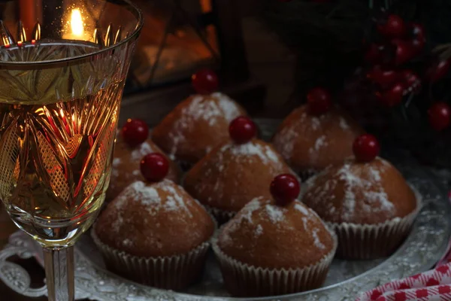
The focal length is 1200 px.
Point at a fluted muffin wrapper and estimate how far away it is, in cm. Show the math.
Location: (271, 278)
Edge pixels: (223, 276), (325, 275)
Apparent size = √((325 - 223)² + (276 - 275)²) = 102 px
True size ≈ 5.8 cm
Distance from the camera = focal length · true size / apparent size = 1200 · 5.8 / 102 = 68.2 cm
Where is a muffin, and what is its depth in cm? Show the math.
Location: (155, 235)
Edge pixels: (98, 220), (207, 248)
Apparent size = √((207 - 98)² + (248 - 220)²) = 113 px
True size ≈ 6.5 cm
Distance from the camera = focal length · true size / apparent size = 1200 · 6.5 / 113 = 69.0 cm
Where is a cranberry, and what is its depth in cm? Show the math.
Location: (285, 189)
Edge pixels: (279, 205), (289, 174)
Apparent size = √((289 - 279)² + (205 - 174)²) = 33 px
True size ≈ 1.8 cm
Distance from the camera = focal length · true size / apparent size = 1200 · 1.8 / 33 = 65.5 cm
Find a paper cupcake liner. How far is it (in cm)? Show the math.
Location: (157, 265)
Edge pixels: (104, 260), (202, 269)
Apparent size = √((202 - 104)² + (269 - 260)²) = 98 px
True size ≈ 5.7 cm
Distance from the camera = focal length · true size / apparent size = 1200 · 5.7 / 98 = 69.8 cm
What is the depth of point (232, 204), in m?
0.730
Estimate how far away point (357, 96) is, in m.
0.783
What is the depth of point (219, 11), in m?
0.954
